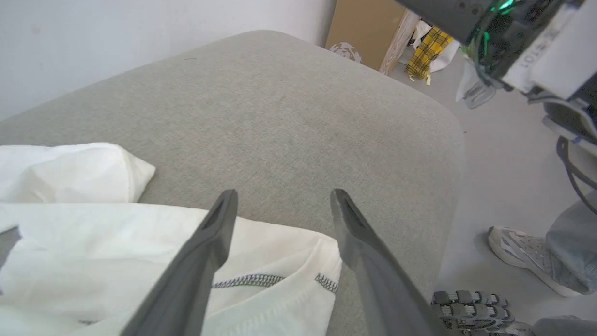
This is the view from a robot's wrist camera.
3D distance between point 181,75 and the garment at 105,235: 26 centimetres
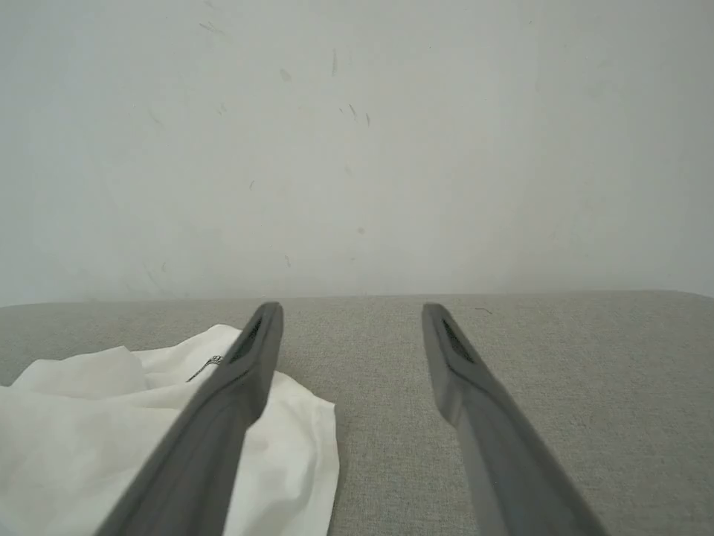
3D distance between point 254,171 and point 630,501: 52 centimetres
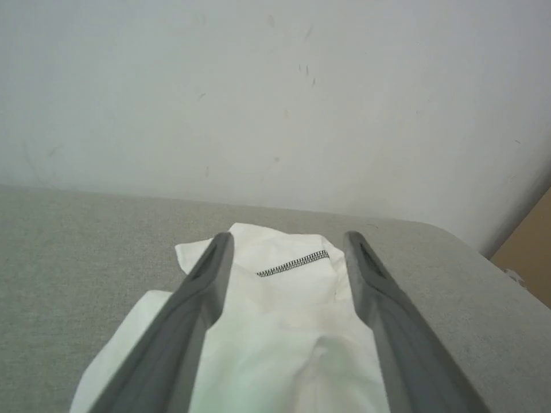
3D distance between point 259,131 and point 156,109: 17 centimetres
